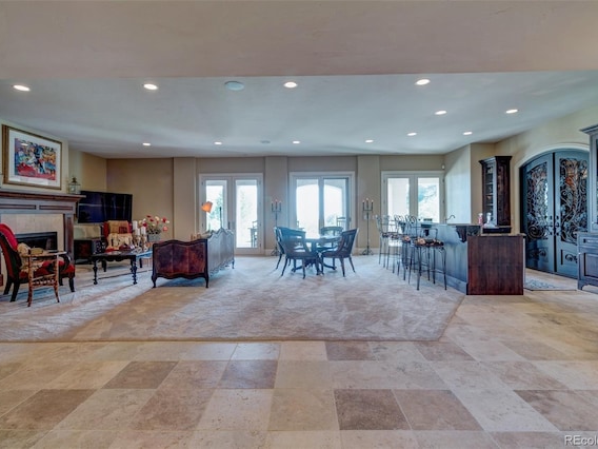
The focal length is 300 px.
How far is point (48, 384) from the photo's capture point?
2.14 meters

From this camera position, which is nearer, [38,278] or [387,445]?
[387,445]

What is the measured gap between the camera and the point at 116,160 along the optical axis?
881 centimetres

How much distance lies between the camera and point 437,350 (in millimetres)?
2641

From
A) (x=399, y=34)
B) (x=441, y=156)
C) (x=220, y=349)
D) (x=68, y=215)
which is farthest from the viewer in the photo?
(x=441, y=156)

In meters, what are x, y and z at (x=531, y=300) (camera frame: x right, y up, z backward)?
(3.13, -1.03, -4.12)

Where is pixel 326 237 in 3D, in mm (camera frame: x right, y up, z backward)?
(539, -254, -5897)

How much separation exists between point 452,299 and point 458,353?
5.80 ft

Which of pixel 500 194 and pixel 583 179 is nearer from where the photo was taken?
pixel 583 179

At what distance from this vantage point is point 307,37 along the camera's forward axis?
2184mm

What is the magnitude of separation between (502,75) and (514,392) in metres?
3.43

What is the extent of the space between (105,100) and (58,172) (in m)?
3.42

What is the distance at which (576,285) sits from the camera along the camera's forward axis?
4.92m

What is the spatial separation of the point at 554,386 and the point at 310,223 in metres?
7.06

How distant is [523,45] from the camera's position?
2323 millimetres

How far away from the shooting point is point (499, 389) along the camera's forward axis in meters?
2.04

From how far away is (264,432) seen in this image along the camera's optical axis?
5.39ft

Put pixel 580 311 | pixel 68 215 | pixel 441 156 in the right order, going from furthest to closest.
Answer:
1. pixel 441 156
2. pixel 68 215
3. pixel 580 311

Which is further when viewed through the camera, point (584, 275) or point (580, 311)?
point (584, 275)

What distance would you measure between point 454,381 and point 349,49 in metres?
2.56

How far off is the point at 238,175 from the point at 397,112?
5132 millimetres

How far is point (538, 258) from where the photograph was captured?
6266 millimetres

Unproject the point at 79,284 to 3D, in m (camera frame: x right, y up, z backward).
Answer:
(-3.82, -1.03, -5.23)
